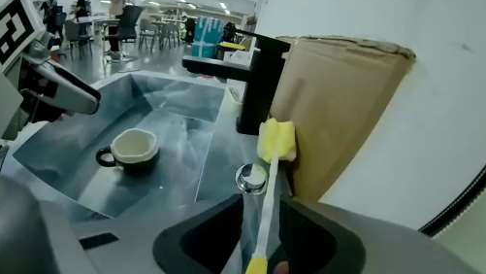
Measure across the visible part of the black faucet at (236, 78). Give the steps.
Real size ≈ 15.1 cm
Endpoints: (182, 61), (275, 91)
Size in pixels = √((275 − 182)² + (91 − 61)²) = 98 px
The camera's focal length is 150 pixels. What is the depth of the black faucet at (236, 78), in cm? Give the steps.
Distance = focal length × real size / size in pixels = 150 × 15.1 / 98 = 23.1 cm
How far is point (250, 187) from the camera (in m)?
0.176
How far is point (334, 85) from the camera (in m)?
0.176
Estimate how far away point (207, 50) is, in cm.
238.7
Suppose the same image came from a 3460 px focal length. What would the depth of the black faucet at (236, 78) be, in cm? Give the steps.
Distance = focal length × real size / size in pixels = 3460 × 15.1 / 98 = 533.1 cm
